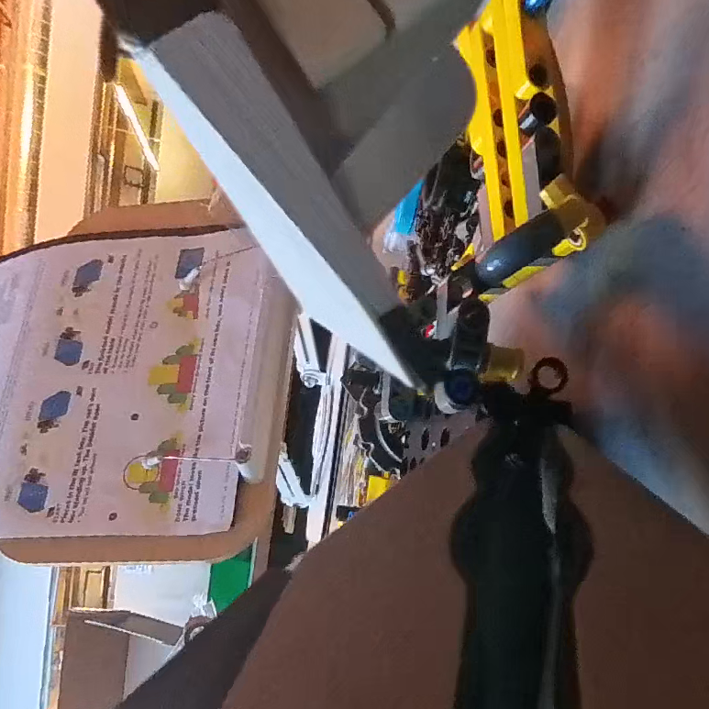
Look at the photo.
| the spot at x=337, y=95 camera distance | 140 millimeters |
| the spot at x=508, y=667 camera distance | 158 millimeters |
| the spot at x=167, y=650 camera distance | 669 millimeters |
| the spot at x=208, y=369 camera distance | 664 millimeters |
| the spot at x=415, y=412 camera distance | 212 millimeters |
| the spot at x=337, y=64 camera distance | 138 millimeters |
